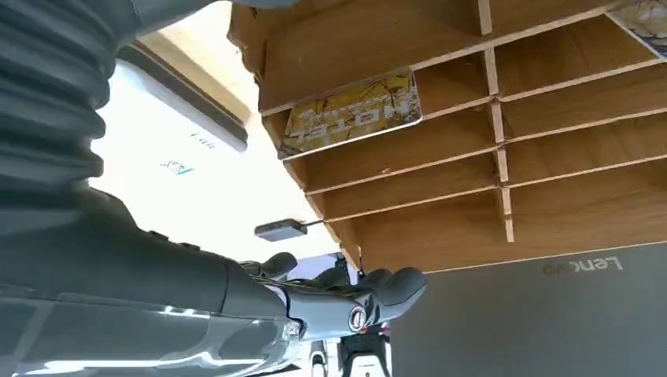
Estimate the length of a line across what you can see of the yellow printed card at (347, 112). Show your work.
Actual span ≈ 5.4 cm
Opposite edges: (285, 130), (417, 93)
Span in pixels = √((417 − 285)² + (130 − 93)²) = 137 px
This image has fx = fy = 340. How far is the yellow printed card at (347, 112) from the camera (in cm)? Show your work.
Depth = focal length × actual span ÷ span in pixels = 340 × 5.4 ÷ 137 = 13.4 cm
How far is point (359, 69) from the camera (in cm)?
14.3
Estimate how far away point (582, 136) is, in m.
0.170
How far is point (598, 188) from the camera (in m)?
0.203
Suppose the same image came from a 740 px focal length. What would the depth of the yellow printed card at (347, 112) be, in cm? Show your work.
Depth = focal length × actual span ÷ span in pixels = 740 × 5.4 ÷ 137 = 29.2 cm
